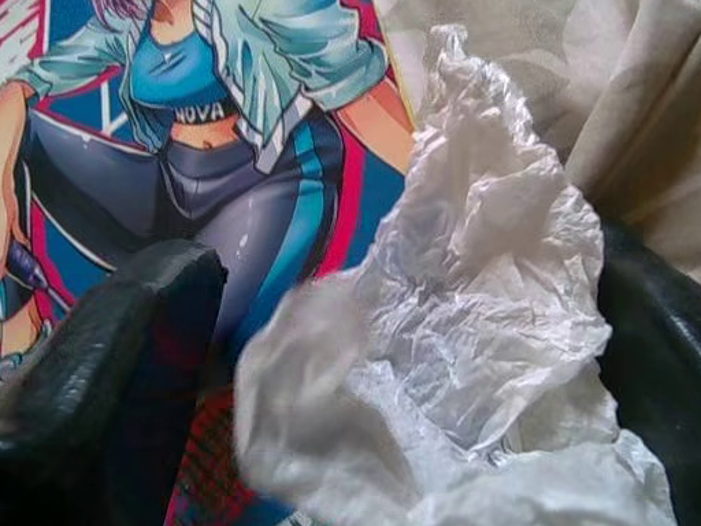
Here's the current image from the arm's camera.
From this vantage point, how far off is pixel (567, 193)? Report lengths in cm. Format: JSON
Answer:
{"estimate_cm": 8.2}
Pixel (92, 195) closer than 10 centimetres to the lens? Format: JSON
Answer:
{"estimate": false}
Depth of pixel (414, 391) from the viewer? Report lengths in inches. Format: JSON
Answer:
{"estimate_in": 3.2}
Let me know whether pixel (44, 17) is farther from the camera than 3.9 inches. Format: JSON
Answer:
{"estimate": true}
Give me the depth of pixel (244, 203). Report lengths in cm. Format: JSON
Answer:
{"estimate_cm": 12.0}
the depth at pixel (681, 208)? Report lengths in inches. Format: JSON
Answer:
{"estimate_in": 3.6}
